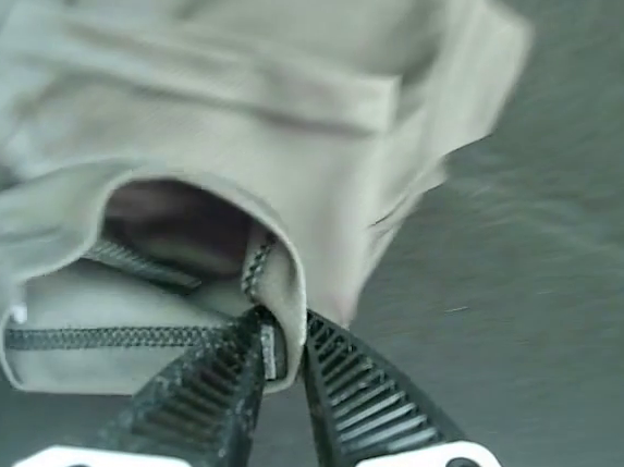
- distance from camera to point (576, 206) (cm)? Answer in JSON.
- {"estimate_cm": 21.6}
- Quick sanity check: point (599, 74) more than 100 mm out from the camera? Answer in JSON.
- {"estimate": true}
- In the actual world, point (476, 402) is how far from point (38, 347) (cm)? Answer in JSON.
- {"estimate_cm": 18.9}
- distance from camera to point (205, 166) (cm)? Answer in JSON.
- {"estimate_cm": 15.2}
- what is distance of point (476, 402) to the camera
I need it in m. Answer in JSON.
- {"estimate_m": 0.236}
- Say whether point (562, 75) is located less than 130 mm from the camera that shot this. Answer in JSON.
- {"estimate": false}
